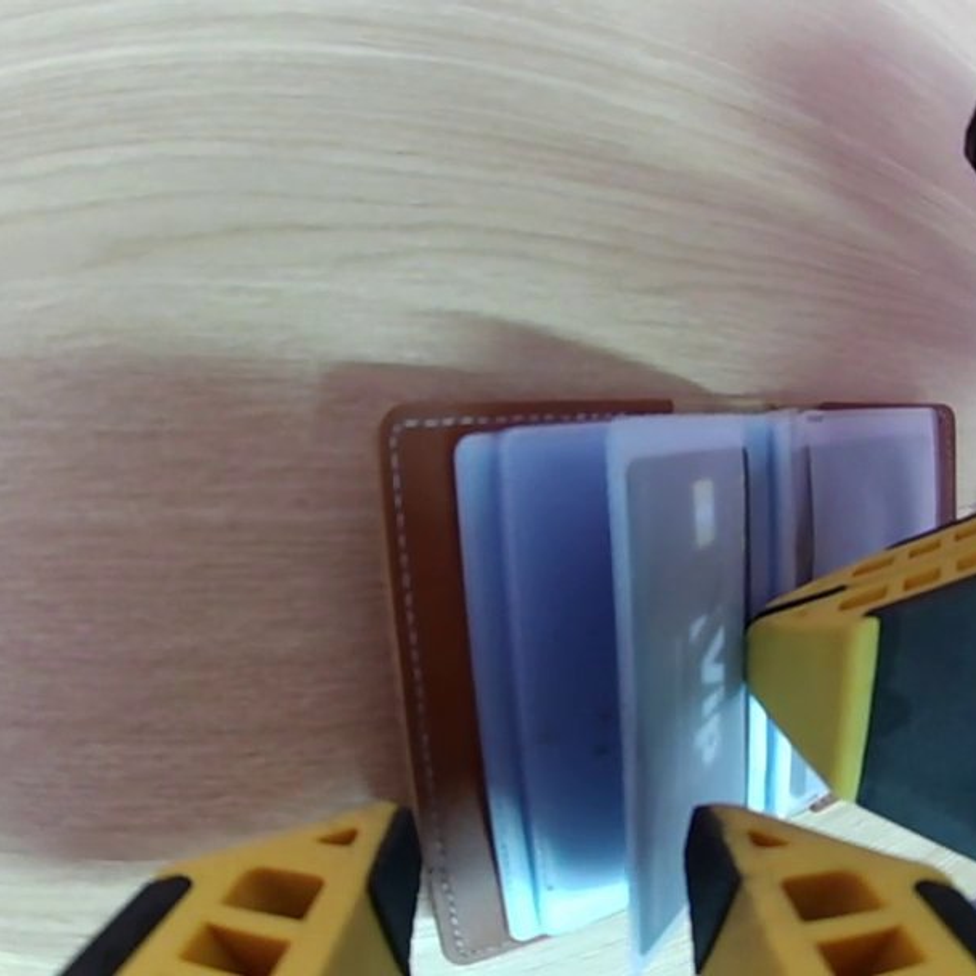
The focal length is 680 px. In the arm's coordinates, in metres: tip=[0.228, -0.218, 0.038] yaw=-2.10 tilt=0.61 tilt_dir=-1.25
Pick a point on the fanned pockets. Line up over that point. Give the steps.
Fanned pockets: at (544, 835)
Where the gripper would land: (495, 774)
Gap right in the image ≈ 0.008 m
Gap up in the image ≈ -0.012 m
Image right, in the arm's axes = (cos(yaw), sin(yaw)) = (cos(-2.10), sin(-2.10)) = (-0.505, -0.863)
Image up, in the arm's axes = (-sin(yaw), cos(yaw)) = (0.863, -0.505)
Move = gap right × image right + gap up × image up = 0.008 × (-0.505, -0.863) + (-0.012) × (0.863, -0.505) = (-0.014, -0.001) m
New position = tip + move = (0.228, -0.218) + (-0.014, -0.001) = (0.214, -0.219) m
Distance to move = √((-0.014)² + (-0.001)²) = 0.014 m
Lined up before the move (within 0.02 m)? 0.014 < 0.02, so yes
